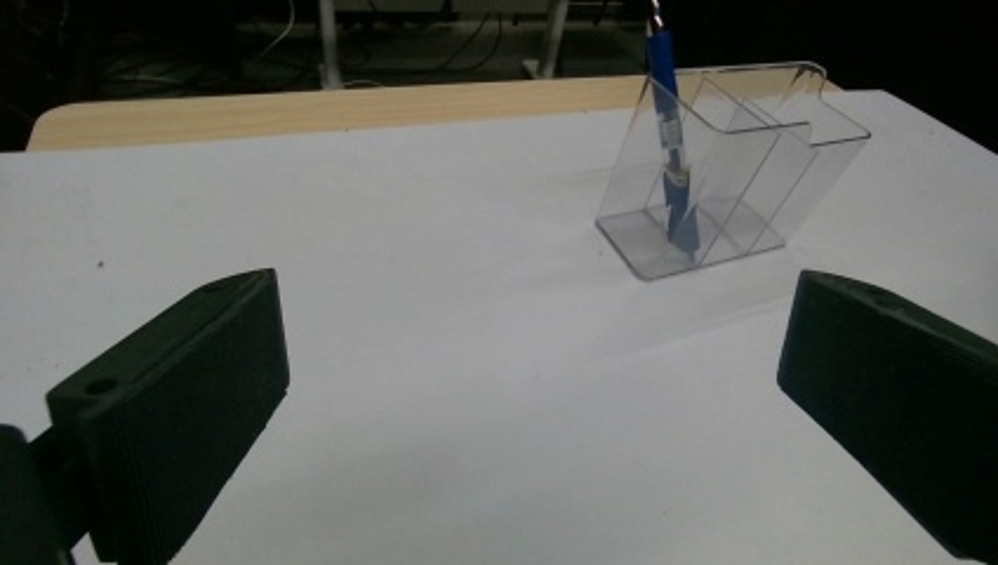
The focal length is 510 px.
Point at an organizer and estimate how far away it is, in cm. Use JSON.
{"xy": [770, 144], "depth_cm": 24.7}
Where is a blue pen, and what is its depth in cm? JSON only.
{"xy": [681, 229], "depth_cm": 27.2}
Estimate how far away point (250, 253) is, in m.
0.273
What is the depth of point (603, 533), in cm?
19.9
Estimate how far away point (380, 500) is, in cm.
19.6
